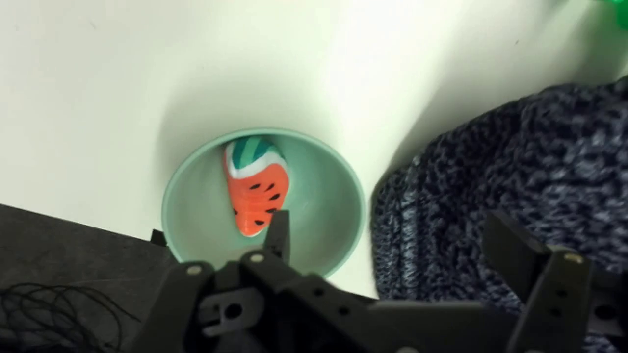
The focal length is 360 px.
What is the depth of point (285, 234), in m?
0.136
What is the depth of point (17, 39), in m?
0.295
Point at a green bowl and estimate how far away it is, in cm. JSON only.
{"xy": [324, 195], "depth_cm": 36.1}
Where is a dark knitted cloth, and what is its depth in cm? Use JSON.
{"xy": [491, 161], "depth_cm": 30.2}
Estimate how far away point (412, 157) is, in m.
0.394
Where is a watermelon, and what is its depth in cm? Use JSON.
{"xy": [257, 193], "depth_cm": 31.9}
